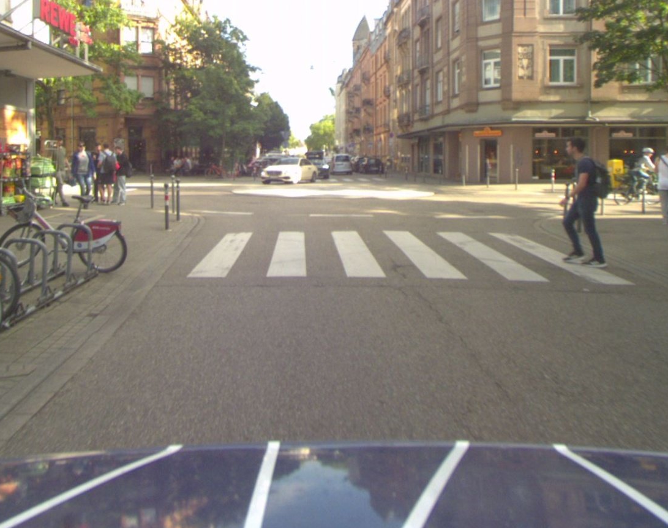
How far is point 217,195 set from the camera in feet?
67.5

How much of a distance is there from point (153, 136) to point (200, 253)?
1361 inches

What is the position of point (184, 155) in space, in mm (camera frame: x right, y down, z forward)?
(-13014, -9232, 46136)

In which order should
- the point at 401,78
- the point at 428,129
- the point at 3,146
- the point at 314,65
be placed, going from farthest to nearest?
the point at 401,78, the point at 314,65, the point at 428,129, the point at 3,146

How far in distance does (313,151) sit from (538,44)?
16833 mm

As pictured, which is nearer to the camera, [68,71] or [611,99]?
[68,71]

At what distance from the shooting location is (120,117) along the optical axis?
38.6 metres

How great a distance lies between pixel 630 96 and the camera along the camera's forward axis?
95.2ft

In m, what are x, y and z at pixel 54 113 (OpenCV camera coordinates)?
(-18.74, -9.93, 34.42)

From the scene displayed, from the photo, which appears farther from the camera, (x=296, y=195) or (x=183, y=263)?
(x=296, y=195)

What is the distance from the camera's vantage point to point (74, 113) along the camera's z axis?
39.8 metres

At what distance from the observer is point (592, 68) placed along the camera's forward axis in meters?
28.5

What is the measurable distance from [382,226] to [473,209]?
15.7 feet

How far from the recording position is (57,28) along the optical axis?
10.6 meters

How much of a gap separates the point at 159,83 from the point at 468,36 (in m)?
22.5

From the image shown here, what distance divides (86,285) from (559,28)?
2851cm

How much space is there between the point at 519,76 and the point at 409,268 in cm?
2393

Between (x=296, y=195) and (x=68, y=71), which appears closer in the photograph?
(x=68, y=71)

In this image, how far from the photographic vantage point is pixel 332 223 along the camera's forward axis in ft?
41.8

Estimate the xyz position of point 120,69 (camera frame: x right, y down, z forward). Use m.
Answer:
(-15.79, -14.09, 37.82)

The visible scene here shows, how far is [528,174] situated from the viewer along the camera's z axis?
29341mm

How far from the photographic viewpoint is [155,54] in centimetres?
3728

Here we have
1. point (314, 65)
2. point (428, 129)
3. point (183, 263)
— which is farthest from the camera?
point (314, 65)
